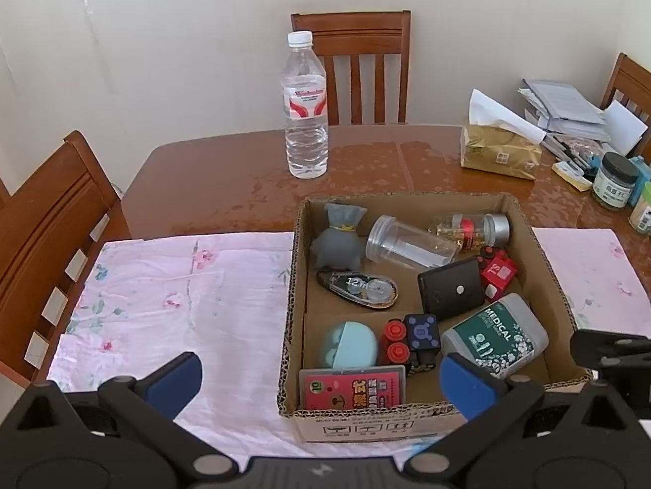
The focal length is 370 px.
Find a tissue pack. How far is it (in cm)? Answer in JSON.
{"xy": [488, 149], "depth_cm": 51.4}
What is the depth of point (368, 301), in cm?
36.6
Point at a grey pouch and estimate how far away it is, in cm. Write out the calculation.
Pixel: (338, 247)
Edges: (335, 268), (340, 204)
Size in the image = √((340 - 335)² + (268 - 204)²) = 64 px
Real size ≈ 6.8 cm
Depth = focal length × real size / size in the image = 370 × 6.8 / 64 = 39.3 cm
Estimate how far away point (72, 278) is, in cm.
50.8
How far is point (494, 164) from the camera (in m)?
0.53
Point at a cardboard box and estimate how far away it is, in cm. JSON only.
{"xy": [315, 310], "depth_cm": 37.5}
